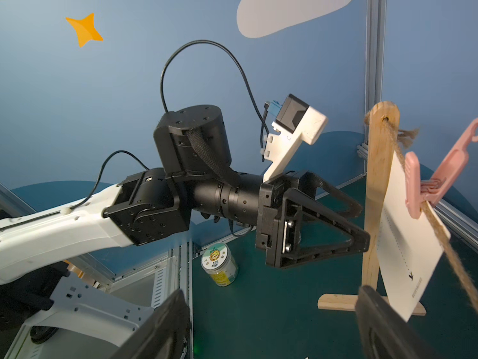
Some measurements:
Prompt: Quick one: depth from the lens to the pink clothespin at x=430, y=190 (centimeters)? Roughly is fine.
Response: approx. 16 cm

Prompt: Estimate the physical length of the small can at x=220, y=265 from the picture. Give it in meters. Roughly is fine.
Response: approx. 0.11 m

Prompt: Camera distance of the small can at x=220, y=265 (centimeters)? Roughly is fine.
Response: approx. 58 cm

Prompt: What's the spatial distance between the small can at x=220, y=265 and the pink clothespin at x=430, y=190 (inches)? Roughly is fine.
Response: approx. 21 in

